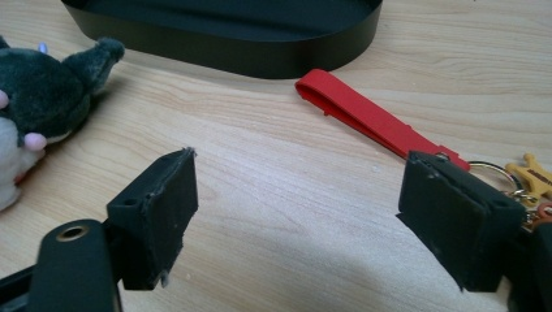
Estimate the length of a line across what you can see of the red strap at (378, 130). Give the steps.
Actual span: about 1.7 cm
Edge pixels: (373, 140), (389, 114)
Span in pixels = sqrt((389 - 373)^2 + (140 - 114)^2) = 31 px
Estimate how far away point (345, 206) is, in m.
0.141
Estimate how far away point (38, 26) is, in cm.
27.1
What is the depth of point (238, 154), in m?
0.165
